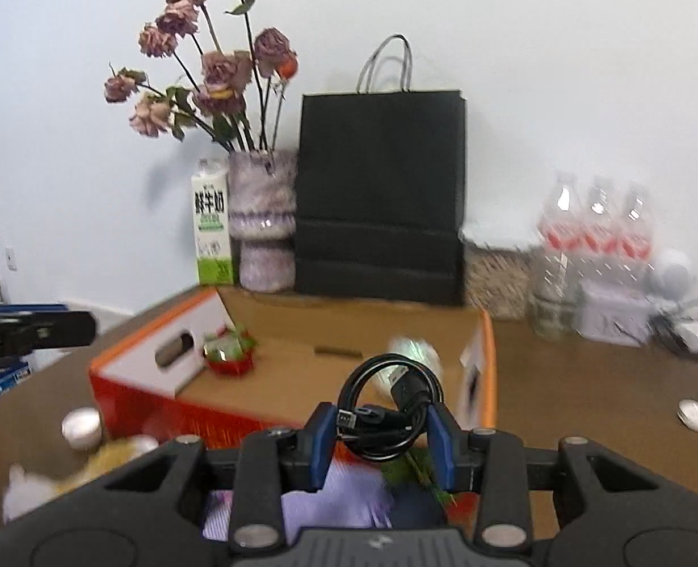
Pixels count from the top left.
(1) Which is farther away in this picture, the small white disc located at (x=695, y=415) or the point at (x=436, y=107)?
Solution: The point at (x=436, y=107)
(2) need distance the white jar located at (x=82, y=427) to the small white disc located at (x=695, y=415)
Solution: Approx. 616 mm
(3) how far is it the point at (x=320, y=168) to the point at (x=425, y=59)
Solution: Approx. 261 mm
(4) Estimate the depth separation of the point at (x=428, y=331) relative to the white jar located at (x=82, y=427).
Solution: Approx. 136 mm
(5) Camera distance of the point at (x=624, y=299)?
Solution: Approx. 507 mm
(6) Camera-to-point at (x=230, y=347) range?
Solution: Approx. 447 mm
(7) The point at (x=436, y=107) is how far from the point at (x=428, y=331)?
Solution: Approx. 312 mm
(8) Find the distance between the point at (x=320, y=168) and the camera.
Solution: Approx. 637 mm
